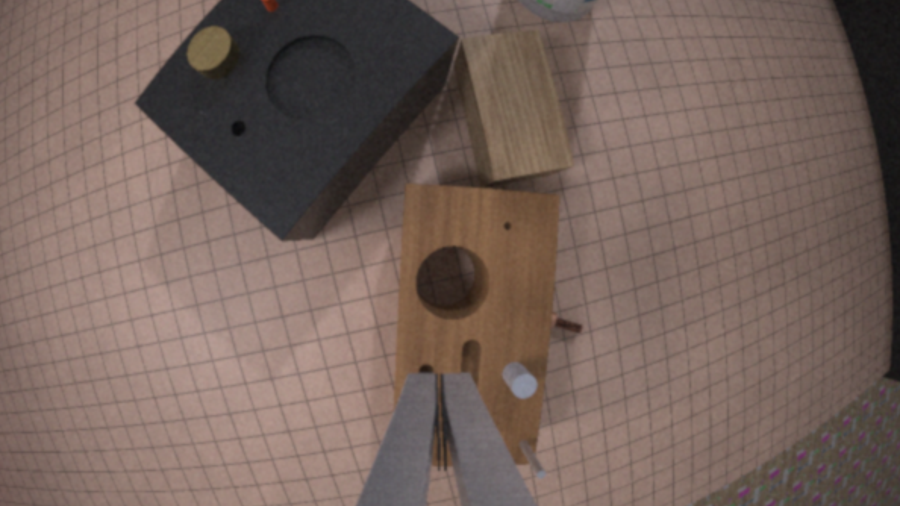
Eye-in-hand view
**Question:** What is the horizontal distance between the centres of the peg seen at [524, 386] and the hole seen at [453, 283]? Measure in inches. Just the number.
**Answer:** 2.3

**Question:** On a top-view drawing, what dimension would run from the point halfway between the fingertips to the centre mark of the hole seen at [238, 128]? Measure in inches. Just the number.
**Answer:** 5.2

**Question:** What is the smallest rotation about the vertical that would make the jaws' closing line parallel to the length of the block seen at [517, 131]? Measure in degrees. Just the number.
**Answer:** 78

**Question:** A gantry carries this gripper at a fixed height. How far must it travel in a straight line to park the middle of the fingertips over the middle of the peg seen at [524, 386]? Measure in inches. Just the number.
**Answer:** 1.9

